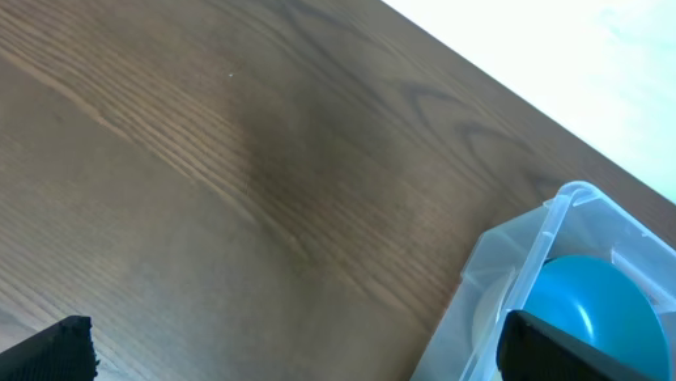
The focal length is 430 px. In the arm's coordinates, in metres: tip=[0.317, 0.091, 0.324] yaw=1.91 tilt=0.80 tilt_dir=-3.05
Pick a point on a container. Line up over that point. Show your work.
Container: at (579, 224)
Going straight down, the gripper lands at: (197, 323)
Offset right in the image ~ 0.348 m
Offset up in the image ~ 0.094 m
Image right, in the arm's axes = (cos(yaw), sin(yaw)) = (cos(1.91), sin(1.91)) = (-0.333, 0.943)
Image up, in the arm's axes = (-sin(yaw), cos(yaw)) = (-0.943, -0.333)
Move = offset right * image right + offset up * image up = 0.348 * (-0.333, 0.943) + 0.094 * (-0.943, -0.333) = (-0.205, 0.297) m
Goal = tip + move = (0.317, 0.091) + (-0.205, 0.297) = (0.112, 0.388) m
Distance to move = sqrt((-0.205)**2 + 0.297**2) = 0.361 m
Already lined up (within 0.02 m)? 0.361 >= 0.02, so no
